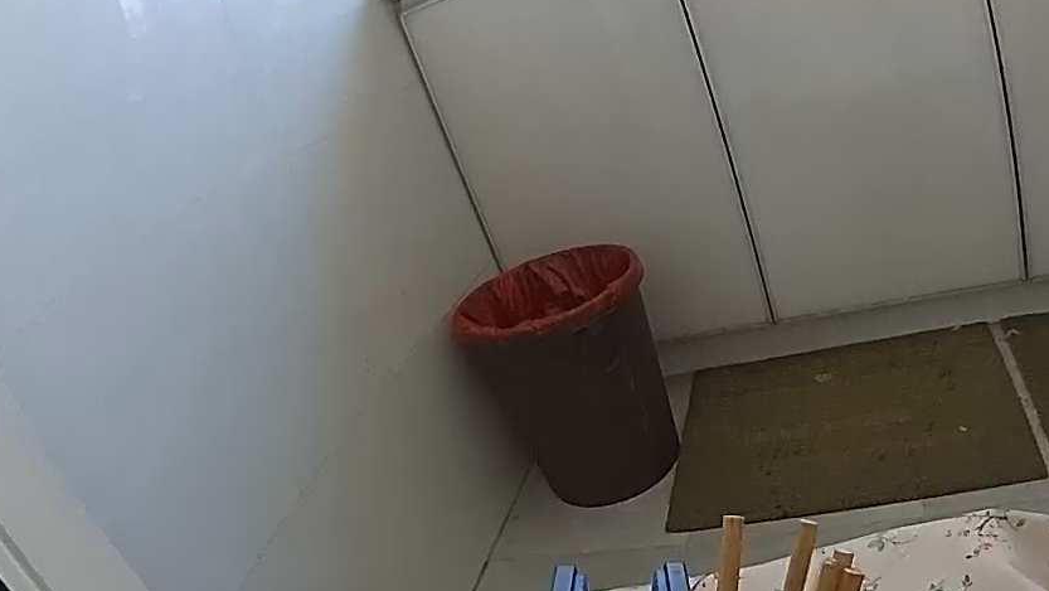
<question>Width of the dark bin please. Roughly is fine.</question>
<answer>My estimate is 9 inches.</answer>
<question>I'd like the real length of the dark bin, please. Roughly is fine.</question>
<answer>I'd say 15 inches.</answer>
